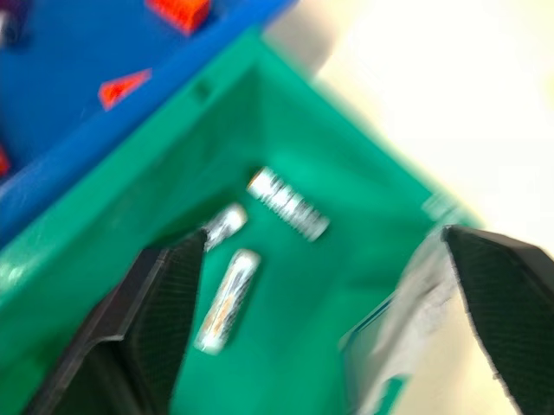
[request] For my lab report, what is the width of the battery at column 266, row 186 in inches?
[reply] 0.6 inches
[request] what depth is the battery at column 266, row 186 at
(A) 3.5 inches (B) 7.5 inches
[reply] B
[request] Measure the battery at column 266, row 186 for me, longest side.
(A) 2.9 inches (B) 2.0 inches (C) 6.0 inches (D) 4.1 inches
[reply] B
